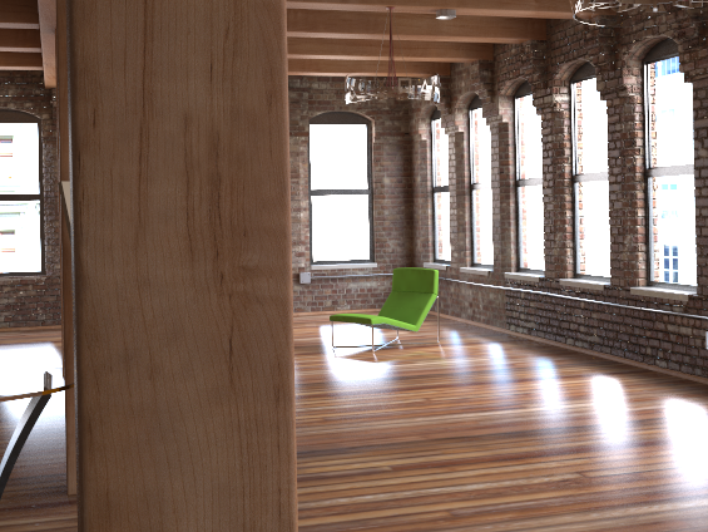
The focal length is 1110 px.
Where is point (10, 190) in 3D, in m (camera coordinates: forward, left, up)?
(14.71, 4.42, 0.99)

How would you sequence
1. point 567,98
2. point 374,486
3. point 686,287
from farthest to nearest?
point 567,98 > point 686,287 > point 374,486

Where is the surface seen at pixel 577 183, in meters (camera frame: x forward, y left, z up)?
(11.05, -2.25, 0.83)

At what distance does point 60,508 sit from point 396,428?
2.39m

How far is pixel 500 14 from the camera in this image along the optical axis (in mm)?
9626

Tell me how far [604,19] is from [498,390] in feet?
12.6

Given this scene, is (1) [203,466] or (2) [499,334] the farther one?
(2) [499,334]

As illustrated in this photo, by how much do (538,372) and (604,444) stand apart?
2.99m

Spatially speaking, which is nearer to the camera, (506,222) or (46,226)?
(506,222)

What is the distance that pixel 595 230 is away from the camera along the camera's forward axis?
10.7 meters

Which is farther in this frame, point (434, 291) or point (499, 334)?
point (499, 334)

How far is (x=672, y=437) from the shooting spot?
6.66m

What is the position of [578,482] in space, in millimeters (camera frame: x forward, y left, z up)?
(5663, -1148, -1105)

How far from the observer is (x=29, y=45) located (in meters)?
11.3

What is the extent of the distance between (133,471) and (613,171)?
350 inches

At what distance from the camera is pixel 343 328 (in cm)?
1368

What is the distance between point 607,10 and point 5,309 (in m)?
10.9

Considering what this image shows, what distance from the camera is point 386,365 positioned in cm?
1022

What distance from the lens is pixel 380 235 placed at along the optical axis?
51.9ft

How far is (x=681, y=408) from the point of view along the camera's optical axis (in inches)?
299

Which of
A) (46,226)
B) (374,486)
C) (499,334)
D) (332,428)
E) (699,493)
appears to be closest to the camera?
(699,493)

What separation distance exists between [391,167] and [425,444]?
941 centimetres

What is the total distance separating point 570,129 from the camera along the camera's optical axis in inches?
437
